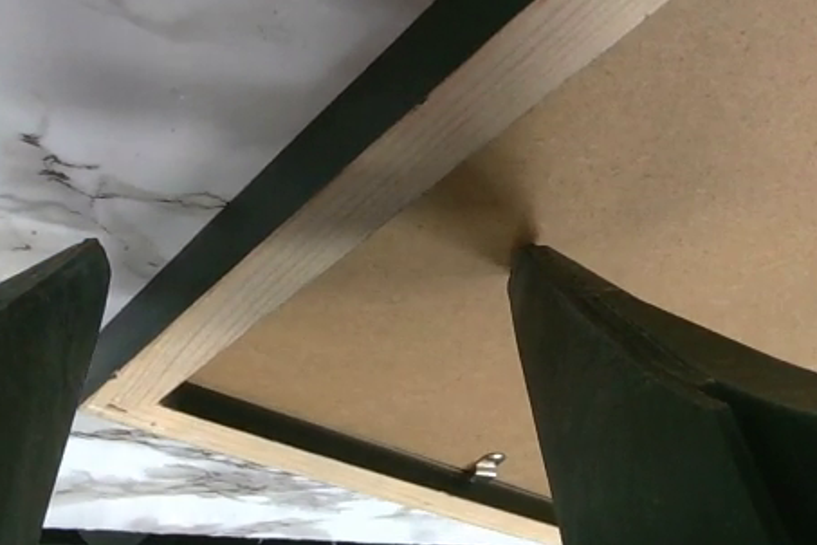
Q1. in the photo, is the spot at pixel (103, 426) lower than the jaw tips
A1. yes

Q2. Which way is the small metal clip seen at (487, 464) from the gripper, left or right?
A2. right

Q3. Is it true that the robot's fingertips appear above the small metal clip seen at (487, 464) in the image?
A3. yes

